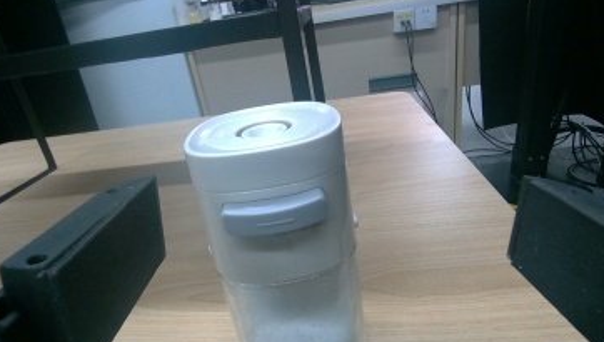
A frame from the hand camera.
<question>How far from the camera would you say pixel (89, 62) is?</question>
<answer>approx. 27.0 centimetres</answer>
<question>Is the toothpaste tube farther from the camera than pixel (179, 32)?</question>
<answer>not in view</answer>
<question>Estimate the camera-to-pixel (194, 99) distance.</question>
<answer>approx. 170.7 centimetres</answer>
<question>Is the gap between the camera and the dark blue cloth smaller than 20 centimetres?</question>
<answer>not in view</answer>
